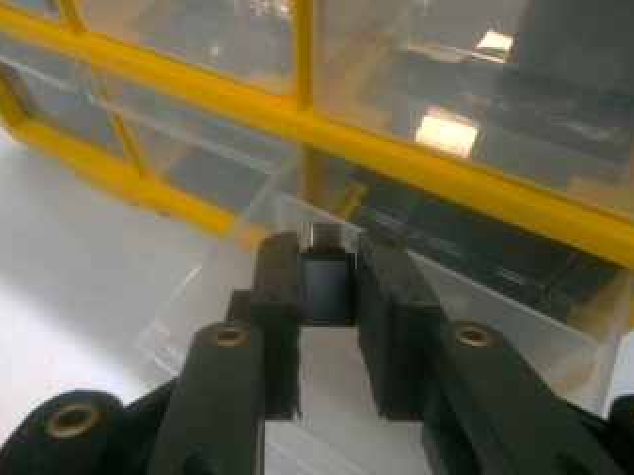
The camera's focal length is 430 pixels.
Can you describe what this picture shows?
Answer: A dark gripper holds a small dark block above an open clear plastic drawer in a yellow-framed storage unit.
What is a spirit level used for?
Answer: A spirit level is used to check whether a surface is level or upright.
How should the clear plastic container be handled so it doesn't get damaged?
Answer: Gently, without forcing or bending it.
Of the point at <629, 414> and the point at <104, 214>, which has the smaller depth?
Answer: the point at <629, 414>
How far is the point at <104, 214> away from the small dark rectangular block at pixel <325, 291>? Use inches. A rough figure will do.
Answer: ~9 in
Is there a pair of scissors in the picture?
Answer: No, there isn't.
Verify: the small dark rectangular block at pixel <325, 291> has smaller depth from the camera than the point at <129, 167>.
Answer: yes
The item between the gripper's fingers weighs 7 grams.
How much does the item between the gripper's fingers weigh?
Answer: It weighs 7 grams.
